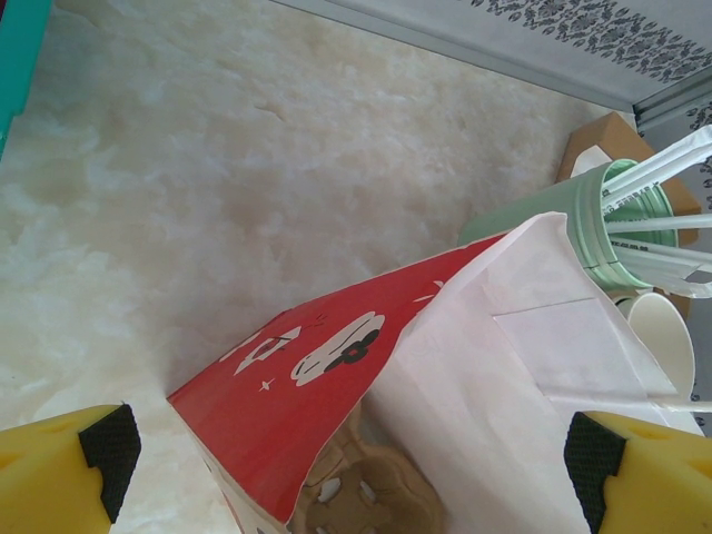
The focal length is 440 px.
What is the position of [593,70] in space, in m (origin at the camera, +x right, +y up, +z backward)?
(0.352, 0.288, -0.623)

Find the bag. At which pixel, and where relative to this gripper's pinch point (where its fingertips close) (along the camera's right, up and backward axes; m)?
(312,378), offset (-0.013, -0.002, -0.052)

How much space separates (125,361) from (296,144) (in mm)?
225

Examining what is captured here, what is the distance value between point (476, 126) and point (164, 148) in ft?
1.132

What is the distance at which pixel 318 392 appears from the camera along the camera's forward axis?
13.2 cm

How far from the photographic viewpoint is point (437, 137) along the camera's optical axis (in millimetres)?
474

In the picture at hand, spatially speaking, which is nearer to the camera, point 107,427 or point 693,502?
point 693,502

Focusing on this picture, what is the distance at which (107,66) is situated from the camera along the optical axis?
1.077 feet

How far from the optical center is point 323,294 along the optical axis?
37.5 centimetres

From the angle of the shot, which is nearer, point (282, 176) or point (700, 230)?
point (282, 176)

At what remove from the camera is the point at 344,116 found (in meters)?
0.421

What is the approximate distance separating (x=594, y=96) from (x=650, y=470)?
2.400 feet

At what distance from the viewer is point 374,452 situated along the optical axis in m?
0.320

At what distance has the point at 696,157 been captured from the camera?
0.339 m

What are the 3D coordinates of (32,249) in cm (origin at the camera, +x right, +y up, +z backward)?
(-20.8, 1.4, -28.5)

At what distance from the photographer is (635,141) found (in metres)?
0.561

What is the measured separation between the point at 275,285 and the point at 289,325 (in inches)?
4.63

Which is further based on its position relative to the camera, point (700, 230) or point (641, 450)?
point (700, 230)
